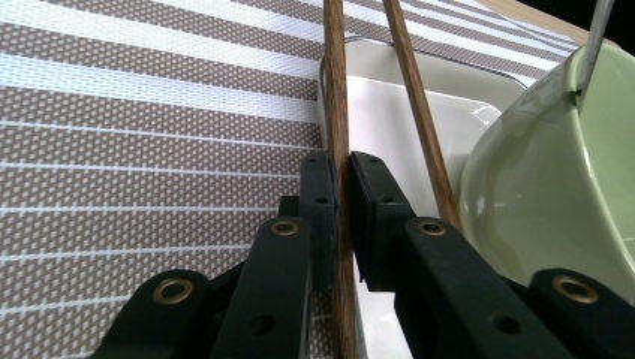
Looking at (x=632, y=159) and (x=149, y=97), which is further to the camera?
(x=632, y=159)

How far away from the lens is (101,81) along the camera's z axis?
10.6 centimetres

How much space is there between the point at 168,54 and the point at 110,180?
0.052 meters

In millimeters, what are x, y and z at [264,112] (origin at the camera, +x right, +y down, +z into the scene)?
(-21, -26, 129)

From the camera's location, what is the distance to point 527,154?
0.323ft

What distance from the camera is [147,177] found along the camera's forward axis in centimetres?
10.2

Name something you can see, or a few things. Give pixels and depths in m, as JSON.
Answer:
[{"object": "small white plate", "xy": [397, 118], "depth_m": 0.156}, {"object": "brown chopstick", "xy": [336, 90], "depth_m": 0.114}]

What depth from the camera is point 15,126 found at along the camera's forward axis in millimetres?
91

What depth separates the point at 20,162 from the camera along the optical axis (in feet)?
0.289

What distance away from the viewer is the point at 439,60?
162 mm

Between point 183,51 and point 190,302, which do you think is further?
point 183,51

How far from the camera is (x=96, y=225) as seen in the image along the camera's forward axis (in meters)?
0.091

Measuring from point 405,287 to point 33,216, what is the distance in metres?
0.097

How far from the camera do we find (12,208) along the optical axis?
0.084 metres

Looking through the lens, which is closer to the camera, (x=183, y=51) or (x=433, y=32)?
(x=183, y=51)

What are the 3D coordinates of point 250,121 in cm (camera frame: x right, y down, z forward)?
(-2.6, -2.2, 12.4)

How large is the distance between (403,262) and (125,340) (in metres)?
0.055

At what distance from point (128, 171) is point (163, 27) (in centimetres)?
6.0
